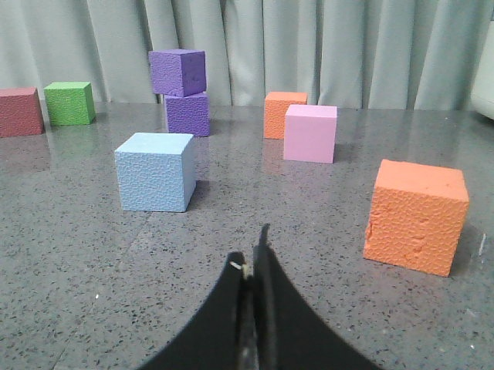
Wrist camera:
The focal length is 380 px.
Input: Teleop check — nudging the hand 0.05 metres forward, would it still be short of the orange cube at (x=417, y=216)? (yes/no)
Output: yes
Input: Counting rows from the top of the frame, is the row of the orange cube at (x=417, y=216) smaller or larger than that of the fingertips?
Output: smaller
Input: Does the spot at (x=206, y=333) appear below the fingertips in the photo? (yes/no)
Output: yes
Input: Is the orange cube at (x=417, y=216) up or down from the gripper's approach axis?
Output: down
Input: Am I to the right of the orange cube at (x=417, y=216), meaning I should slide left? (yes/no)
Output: no
